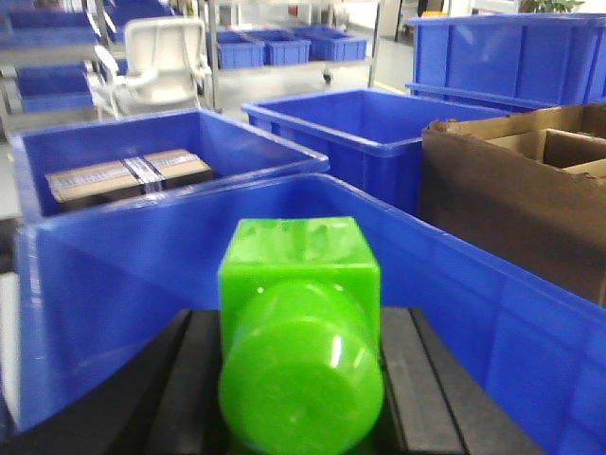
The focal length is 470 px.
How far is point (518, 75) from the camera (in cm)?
97.6
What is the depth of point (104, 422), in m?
0.07
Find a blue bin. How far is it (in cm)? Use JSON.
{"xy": [115, 285], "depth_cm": 46.7}
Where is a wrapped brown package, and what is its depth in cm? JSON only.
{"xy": [128, 174], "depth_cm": 81.1}
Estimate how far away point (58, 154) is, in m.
0.80
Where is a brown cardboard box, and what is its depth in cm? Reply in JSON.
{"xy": [511, 190], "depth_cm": 54.8}
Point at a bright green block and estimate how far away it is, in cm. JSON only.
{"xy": [298, 275], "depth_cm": 9.1}
